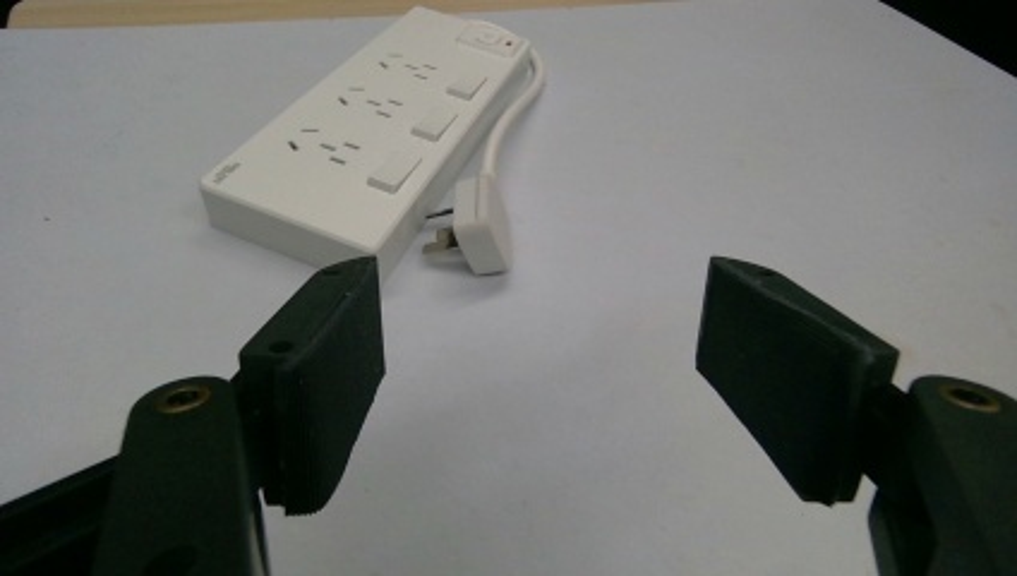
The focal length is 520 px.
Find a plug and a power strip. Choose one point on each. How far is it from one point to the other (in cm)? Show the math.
Plug: pixel (478, 234), depth ≈ 21.9 cm
Power strip: pixel (327, 190), depth ≈ 22.8 cm
Difference across the image ≈ 7.0 cm
Depth difference = 22.8 − 21.9 = 0.9 cm
Distance = √(difference across the image² + depth difference²) = √(7.0² + 0.9²) = 7.1 cm
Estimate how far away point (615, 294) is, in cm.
24.8
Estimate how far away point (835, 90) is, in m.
0.421
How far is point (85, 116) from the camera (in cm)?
27.0
